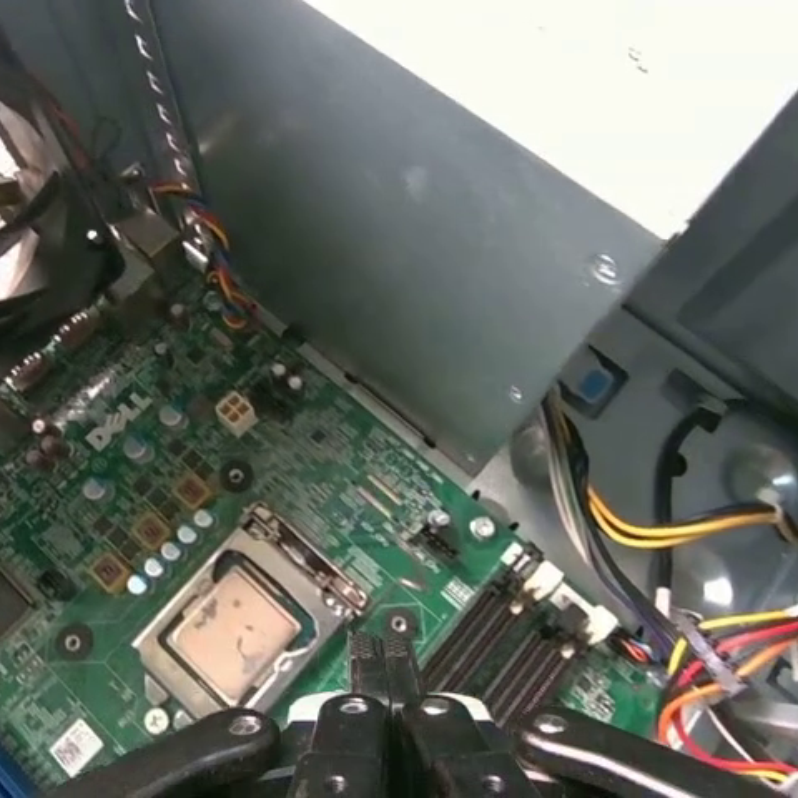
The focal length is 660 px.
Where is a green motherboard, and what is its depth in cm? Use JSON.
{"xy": [92, 527], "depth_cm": 22.4}
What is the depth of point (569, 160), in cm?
10.7
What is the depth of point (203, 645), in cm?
20.6
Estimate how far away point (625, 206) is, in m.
0.104
